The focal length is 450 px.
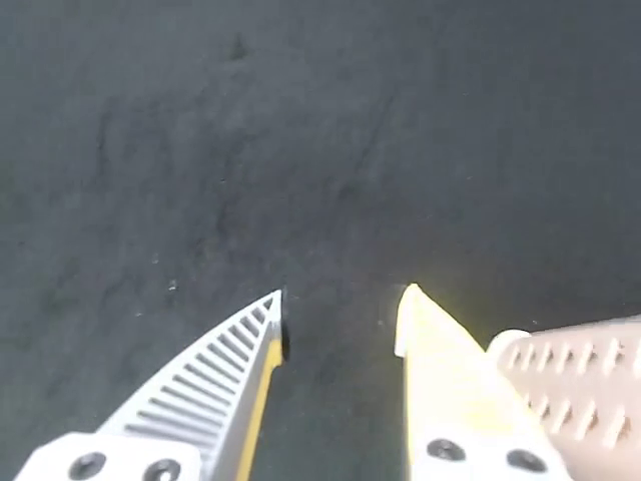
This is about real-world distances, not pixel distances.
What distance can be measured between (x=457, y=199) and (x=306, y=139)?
108 mm

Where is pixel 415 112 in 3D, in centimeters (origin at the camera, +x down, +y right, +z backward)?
(-8.9, 6.7, -31.7)

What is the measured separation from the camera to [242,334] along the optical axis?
0.111m

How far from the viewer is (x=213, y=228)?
28.5cm

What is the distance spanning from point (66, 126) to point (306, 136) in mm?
159

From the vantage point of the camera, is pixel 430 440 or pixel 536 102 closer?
pixel 430 440

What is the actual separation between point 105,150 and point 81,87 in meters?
0.052

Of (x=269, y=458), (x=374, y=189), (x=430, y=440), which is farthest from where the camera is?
(x=374, y=189)

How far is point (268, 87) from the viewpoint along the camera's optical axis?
0.317 metres

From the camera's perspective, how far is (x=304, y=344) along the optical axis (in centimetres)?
26.7

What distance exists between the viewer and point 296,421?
0.835 feet

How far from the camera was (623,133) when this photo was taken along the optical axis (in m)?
0.321

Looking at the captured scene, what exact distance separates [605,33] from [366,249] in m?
0.258

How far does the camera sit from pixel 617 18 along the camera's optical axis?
35.2 cm

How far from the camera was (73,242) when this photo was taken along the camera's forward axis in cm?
27.8

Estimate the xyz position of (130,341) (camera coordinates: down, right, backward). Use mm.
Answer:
(58, -109, -263)

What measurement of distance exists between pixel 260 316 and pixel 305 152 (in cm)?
19.8

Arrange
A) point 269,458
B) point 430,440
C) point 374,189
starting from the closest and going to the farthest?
point 430,440
point 269,458
point 374,189

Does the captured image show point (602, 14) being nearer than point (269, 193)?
No

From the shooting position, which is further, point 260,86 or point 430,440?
point 260,86

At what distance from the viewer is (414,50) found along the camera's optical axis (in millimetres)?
332

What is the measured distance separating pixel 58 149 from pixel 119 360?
14.3cm

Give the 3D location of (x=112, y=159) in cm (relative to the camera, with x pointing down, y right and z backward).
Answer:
(-5.2, -13.4, -29.5)
